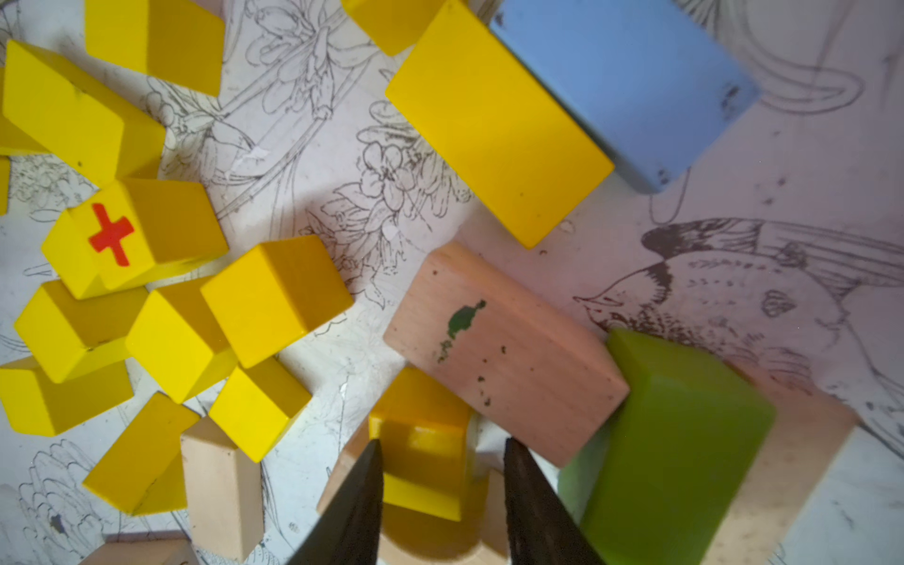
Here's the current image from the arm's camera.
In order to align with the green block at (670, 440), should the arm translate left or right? Right.
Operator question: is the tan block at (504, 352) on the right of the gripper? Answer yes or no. Yes.
